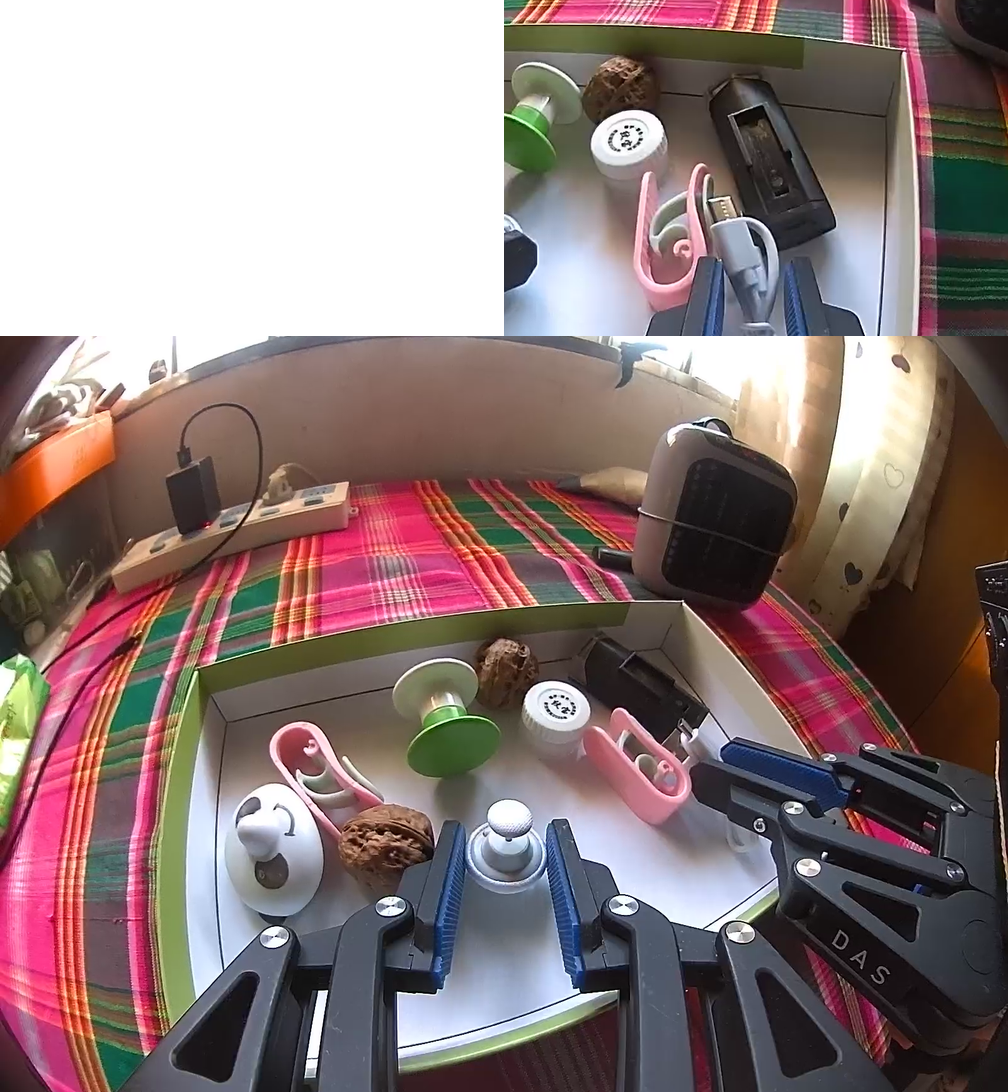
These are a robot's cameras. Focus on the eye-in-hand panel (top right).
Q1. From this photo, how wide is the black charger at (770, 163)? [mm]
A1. around 24 millimeters

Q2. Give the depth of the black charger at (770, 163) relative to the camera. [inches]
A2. around 5.7 inches

